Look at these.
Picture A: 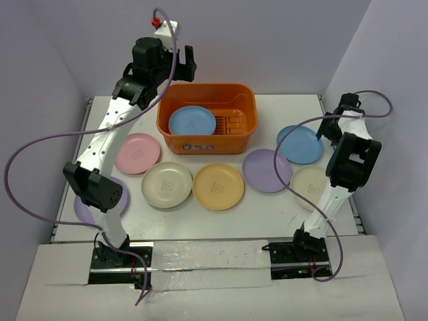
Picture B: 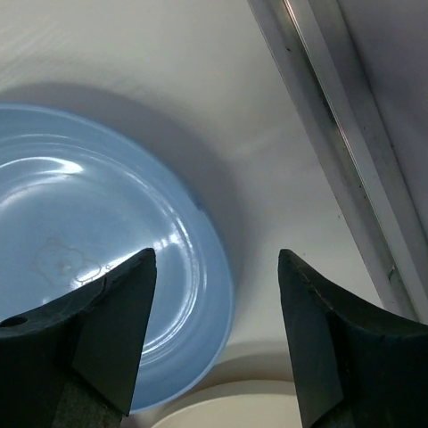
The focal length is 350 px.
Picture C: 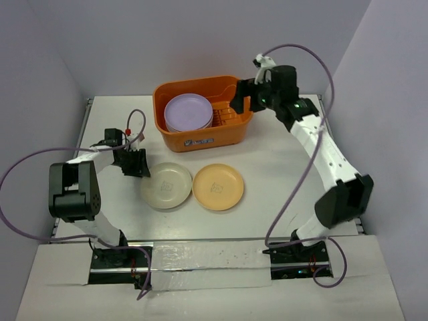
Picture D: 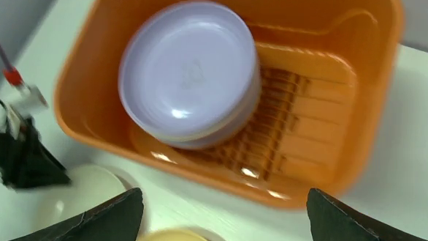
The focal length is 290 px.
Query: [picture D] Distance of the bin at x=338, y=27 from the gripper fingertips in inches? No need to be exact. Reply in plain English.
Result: 13 in from the fingertips.
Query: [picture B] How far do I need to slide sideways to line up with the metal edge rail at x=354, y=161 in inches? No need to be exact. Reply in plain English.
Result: Something like 3 in to the right.
